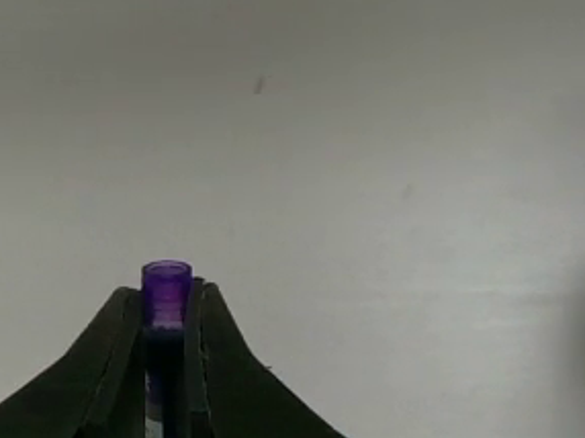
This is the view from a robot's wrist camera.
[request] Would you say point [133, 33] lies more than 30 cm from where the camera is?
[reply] Yes.
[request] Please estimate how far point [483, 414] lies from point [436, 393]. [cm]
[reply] They're about 2.1 cm apart.
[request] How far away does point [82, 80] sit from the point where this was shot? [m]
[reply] I'd say 0.430 m.
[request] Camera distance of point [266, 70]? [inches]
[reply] Approximately 16.4 in.
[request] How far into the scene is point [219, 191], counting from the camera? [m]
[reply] Looks like 0.402 m.
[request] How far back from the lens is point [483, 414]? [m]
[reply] About 0.360 m from the camera.
